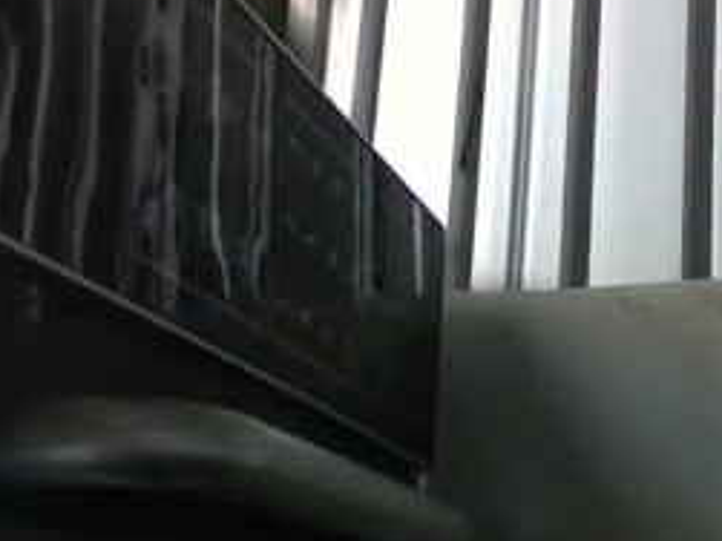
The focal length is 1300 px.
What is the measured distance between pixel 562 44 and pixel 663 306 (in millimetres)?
105

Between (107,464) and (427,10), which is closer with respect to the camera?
(107,464)

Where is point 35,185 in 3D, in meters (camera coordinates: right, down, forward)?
(-0.051, -0.014, 0.214)

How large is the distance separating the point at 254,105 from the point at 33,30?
3.12 inches

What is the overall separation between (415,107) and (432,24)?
0.109 ft

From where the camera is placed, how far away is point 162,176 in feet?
0.821

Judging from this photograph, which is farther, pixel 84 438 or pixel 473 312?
pixel 473 312

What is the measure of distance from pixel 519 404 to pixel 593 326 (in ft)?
0.114

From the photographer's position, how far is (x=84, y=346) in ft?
0.739

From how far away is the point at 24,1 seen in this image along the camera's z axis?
0.212m

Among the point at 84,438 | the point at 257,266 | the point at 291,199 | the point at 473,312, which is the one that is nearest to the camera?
the point at 84,438

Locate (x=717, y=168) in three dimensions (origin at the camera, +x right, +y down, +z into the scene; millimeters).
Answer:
(117, -34, 417)

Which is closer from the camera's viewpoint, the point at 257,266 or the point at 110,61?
the point at 110,61

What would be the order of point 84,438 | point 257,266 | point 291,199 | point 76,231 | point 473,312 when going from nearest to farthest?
1. point 84,438
2. point 76,231
3. point 257,266
4. point 291,199
5. point 473,312

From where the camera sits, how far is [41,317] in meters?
0.214

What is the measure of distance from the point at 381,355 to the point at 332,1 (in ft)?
0.608

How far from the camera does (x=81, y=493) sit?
0.739 ft

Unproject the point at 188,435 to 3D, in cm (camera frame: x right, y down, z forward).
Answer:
(-2.7, 2.6, 20.9)

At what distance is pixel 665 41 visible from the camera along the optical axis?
43.8 centimetres

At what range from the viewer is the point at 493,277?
43.5 cm

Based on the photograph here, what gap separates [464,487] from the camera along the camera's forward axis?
1.352 feet

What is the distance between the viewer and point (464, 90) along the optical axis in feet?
1.511

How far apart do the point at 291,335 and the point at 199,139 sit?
0.191ft
